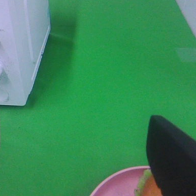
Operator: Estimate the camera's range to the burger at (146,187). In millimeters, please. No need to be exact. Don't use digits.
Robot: two hundred ninety-eight millimetres
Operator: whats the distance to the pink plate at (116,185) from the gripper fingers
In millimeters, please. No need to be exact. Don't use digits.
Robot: two hundred eighty millimetres
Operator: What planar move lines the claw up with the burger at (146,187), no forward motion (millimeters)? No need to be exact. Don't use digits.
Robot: eighty-four millimetres to the right, then one hundred sixty-seven millimetres down
